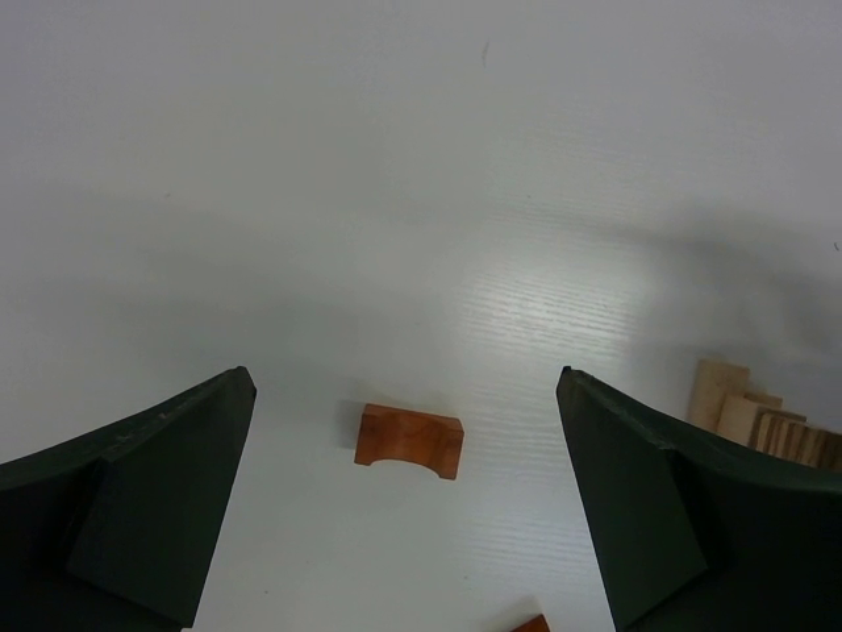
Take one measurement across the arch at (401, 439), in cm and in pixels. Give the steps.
True size ~ 6.0 cm
Opposite edges: (358, 432), (461, 450)
Size in the image = sqrt((461 - 358)**2 + (450 - 432)**2) = 105 px
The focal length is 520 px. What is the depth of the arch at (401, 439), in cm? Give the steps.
Distance from the camera = focal length * true size / size in the image = 520 * 6.0 / 105 = 29.7 cm
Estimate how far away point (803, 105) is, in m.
0.316
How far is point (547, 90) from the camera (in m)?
0.312
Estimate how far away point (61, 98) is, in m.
0.306
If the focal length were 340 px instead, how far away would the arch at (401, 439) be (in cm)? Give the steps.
Distance from the camera = focal length * true size / size in the image = 340 * 6.0 / 105 = 19.4 cm
